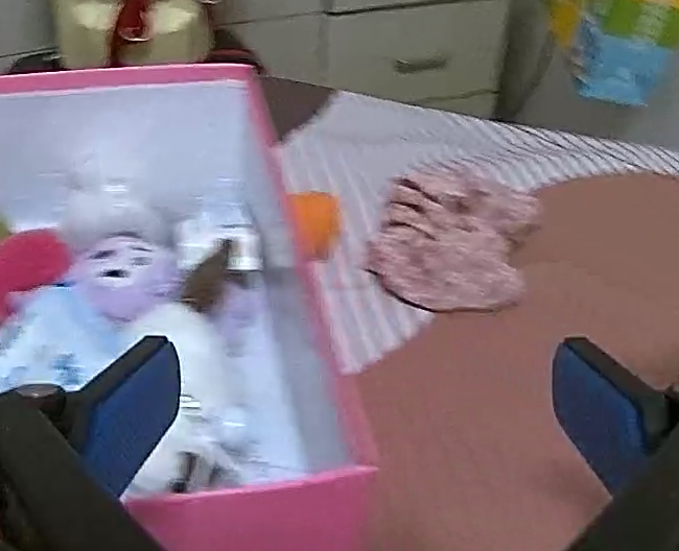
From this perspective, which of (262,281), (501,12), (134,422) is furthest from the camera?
(501,12)

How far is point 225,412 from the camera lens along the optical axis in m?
0.32

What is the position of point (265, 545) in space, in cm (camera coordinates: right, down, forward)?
(-2.5, 9.2, 25.2)

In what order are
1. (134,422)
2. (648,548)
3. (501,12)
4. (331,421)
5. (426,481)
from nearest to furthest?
(648,548) → (134,422) → (331,421) → (426,481) → (501,12)

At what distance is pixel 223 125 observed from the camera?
45.5 centimetres

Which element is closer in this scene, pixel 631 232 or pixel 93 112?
pixel 93 112

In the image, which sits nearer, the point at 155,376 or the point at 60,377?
the point at 155,376

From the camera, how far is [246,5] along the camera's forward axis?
3.586 feet

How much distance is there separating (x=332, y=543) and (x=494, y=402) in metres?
0.17

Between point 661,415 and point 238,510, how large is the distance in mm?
162

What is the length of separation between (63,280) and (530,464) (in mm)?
255

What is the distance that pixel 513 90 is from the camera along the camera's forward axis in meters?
1.38

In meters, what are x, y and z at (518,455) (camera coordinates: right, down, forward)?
(0.088, 0.091, 0.376)

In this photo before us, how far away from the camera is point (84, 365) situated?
0.30 m

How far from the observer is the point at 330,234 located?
481 mm

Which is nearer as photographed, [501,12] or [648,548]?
[648,548]

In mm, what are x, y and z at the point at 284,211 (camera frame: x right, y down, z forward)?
(-24, -28, 341)

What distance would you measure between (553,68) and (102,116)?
0.98 meters

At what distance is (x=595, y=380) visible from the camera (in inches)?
4.65

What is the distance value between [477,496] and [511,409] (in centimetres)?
6.0

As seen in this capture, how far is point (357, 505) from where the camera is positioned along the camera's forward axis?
0.817ft

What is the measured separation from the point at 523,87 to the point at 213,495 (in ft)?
4.08

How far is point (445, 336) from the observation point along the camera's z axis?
43.7 centimetres
